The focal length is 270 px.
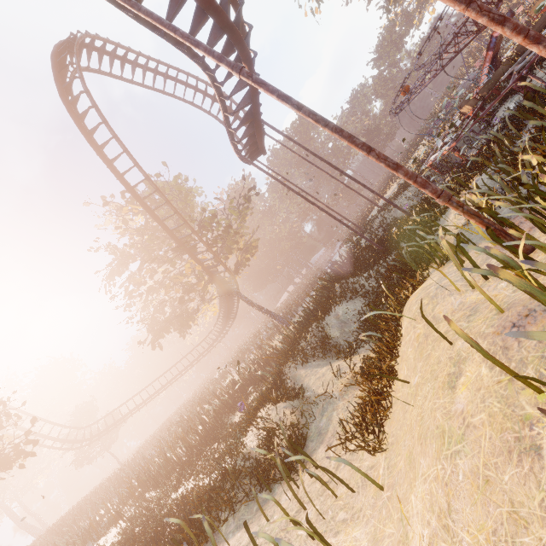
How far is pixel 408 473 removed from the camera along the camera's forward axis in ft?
11.7

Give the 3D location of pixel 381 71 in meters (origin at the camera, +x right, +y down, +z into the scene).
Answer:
(23.10, -42.84, 57.97)

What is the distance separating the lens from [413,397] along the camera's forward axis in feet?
14.6

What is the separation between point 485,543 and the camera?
6.92 feet

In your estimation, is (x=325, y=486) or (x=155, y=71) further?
(x=155, y=71)

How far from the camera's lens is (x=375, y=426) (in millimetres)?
5160

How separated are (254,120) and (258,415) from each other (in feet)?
39.9

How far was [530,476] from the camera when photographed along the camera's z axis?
1969mm

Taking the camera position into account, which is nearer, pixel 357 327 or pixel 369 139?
pixel 357 327

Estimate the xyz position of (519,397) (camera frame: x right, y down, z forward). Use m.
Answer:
(2.10, 1.06, 2.32)

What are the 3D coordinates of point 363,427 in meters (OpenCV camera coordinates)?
(1.91, 3.26, 5.75)

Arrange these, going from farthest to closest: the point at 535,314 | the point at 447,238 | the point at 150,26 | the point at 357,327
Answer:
the point at 357,327 → the point at 447,238 → the point at 150,26 → the point at 535,314

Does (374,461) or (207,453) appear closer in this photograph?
(374,461)

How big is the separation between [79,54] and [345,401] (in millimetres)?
25490

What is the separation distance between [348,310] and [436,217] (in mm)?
4682

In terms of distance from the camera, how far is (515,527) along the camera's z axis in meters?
1.94

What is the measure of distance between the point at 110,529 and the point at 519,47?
29.7 metres

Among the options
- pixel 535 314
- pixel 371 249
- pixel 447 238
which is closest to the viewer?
pixel 535 314

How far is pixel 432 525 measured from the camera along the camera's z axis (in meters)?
2.66

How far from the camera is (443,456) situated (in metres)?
2.82

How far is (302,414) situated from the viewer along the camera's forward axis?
7820mm

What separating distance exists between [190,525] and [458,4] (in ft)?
36.2

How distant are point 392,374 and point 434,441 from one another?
9.32 ft
